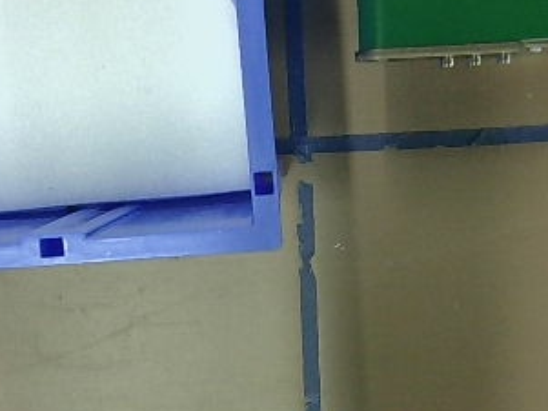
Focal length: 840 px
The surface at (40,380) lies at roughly fifty-two centimetres from the camera.
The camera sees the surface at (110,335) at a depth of fifty-two centimetres.
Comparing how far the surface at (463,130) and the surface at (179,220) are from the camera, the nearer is the surface at (179,220).
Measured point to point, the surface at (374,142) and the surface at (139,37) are fifteen centimetres apart.
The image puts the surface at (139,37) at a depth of forty-seven centimetres.
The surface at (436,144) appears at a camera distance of fifty centimetres.
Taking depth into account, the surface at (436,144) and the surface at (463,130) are two centimetres apart.
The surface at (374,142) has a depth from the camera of fifty centimetres.
